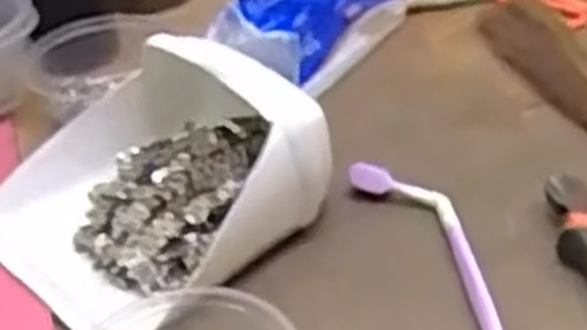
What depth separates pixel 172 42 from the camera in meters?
0.632

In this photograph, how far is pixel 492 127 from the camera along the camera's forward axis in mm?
688

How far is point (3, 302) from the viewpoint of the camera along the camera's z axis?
58.3 cm

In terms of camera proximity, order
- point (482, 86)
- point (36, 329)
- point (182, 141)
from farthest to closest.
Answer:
point (482, 86) > point (182, 141) > point (36, 329)

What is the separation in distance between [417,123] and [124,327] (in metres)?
0.251

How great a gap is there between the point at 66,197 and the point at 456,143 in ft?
0.809

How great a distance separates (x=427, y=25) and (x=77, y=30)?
0.261 m

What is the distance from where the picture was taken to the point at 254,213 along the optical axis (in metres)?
0.579

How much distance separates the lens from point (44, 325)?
1.848ft

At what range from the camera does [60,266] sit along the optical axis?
23.76 inches

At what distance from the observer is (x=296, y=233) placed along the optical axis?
2.000ft

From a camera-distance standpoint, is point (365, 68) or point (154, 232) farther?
point (365, 68)

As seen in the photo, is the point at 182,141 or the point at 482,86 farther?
the point at 482,86

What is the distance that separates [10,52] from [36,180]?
0.103 m

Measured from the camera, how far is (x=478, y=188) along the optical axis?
2.106 ft

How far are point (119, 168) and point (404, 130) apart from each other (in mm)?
183

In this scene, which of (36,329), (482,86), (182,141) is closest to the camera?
(36,329)

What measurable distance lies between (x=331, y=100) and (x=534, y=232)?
193mm

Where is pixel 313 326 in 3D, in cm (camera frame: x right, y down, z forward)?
(1.1, 8.8, 57.2)

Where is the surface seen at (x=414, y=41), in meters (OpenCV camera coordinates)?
(0.091, -0.092, 0.793)

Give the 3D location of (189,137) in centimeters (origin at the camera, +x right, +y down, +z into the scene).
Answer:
(-6.2, -1.6, 62.9)

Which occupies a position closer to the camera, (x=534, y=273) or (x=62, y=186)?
(x=534, y=273)

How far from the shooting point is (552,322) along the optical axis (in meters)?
0.542
